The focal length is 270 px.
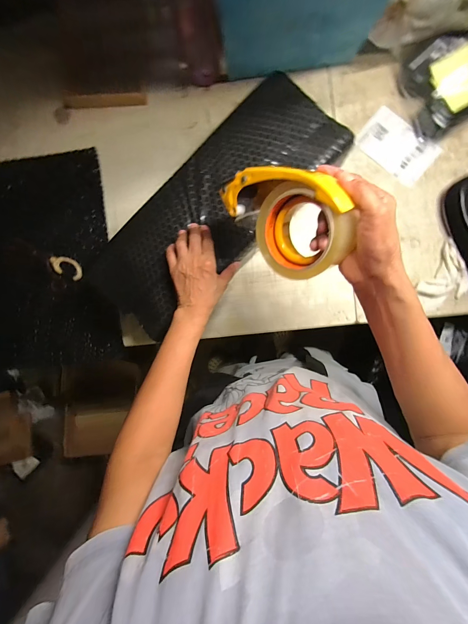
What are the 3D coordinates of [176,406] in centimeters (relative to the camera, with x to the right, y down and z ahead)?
(-7.7, 12.8, 36.5)

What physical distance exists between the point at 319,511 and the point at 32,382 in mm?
1392

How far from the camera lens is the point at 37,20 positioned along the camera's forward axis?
2.188ft

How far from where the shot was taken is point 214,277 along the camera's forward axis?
0.409 meters

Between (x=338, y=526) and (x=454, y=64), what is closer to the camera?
(x=338, y=526)

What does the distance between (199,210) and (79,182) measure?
350 mm

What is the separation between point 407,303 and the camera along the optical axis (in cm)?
26.8

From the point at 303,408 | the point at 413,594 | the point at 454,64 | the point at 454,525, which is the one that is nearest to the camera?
the point at 413,594

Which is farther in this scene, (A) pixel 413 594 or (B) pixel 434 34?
(B) pixel 434 34

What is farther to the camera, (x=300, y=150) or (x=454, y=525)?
(x=300, y=150)

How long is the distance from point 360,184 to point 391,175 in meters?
0.405

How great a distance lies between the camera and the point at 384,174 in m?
0.547

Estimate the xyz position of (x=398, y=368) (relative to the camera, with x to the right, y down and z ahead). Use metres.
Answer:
(0.184, 0.063, 0.302)

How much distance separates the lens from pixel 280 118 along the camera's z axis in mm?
438

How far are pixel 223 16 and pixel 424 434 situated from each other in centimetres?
66.8

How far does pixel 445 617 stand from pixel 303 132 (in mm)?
531

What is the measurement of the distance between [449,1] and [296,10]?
0.246 metres

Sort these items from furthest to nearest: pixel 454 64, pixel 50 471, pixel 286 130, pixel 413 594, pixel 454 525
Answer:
pixel 50 471 → pixel 454 64 → pixel 286 130 → pixel 454 525 → pixel 413 594

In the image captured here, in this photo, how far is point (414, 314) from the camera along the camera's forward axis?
0.895ft

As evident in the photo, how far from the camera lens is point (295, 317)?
1.845ft

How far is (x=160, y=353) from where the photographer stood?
378mm

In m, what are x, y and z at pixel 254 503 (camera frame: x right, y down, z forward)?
(0.015, 0.139, 0.196)

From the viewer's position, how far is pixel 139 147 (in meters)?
0.606
